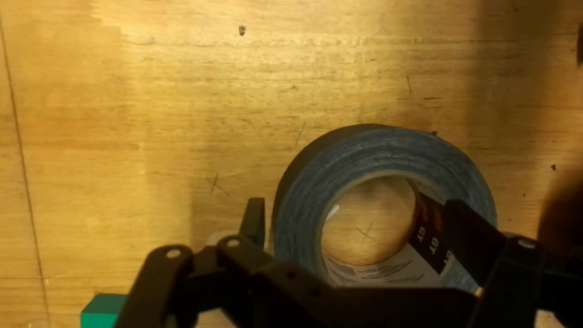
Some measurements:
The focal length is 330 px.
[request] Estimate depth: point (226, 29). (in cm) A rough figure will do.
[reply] About 21 centimeters from the camera.
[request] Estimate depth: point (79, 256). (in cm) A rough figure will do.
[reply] About 23 centimeters from the camera.
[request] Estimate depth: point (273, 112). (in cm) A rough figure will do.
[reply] About 22 centimeters from the camera.
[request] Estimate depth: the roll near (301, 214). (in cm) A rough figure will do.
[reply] About 17 centimeters from the camera.
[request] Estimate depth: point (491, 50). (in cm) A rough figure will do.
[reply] About 22 centimeters from the camera.
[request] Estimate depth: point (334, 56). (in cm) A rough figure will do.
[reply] About 21 centimeters from the camera.
